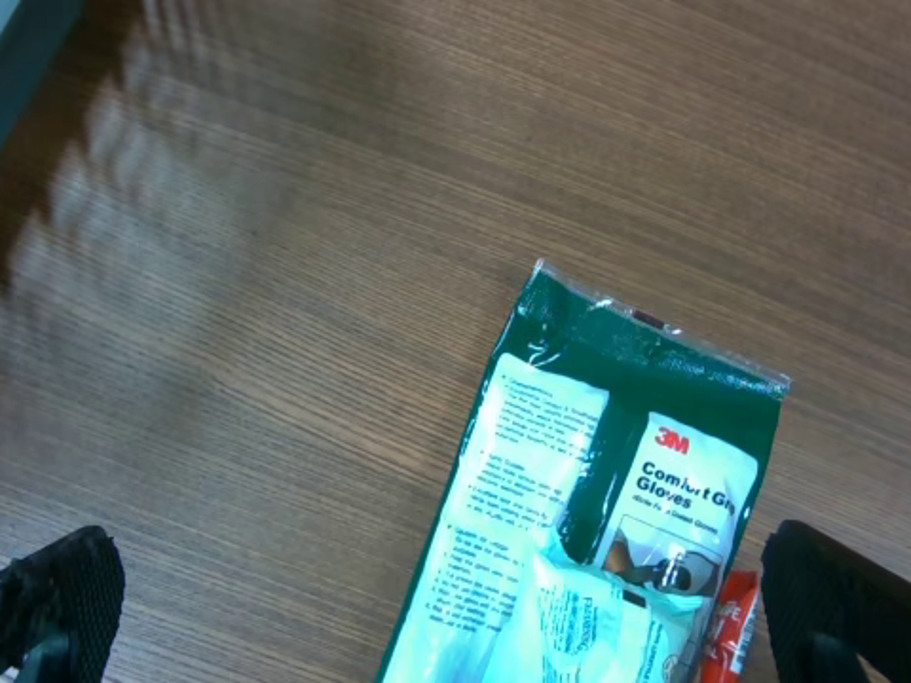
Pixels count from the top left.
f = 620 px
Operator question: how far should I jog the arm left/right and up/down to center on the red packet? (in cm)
Right 11.9 centimetres, then down 14.5 centimetres
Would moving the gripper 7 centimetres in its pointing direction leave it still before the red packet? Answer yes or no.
Yes
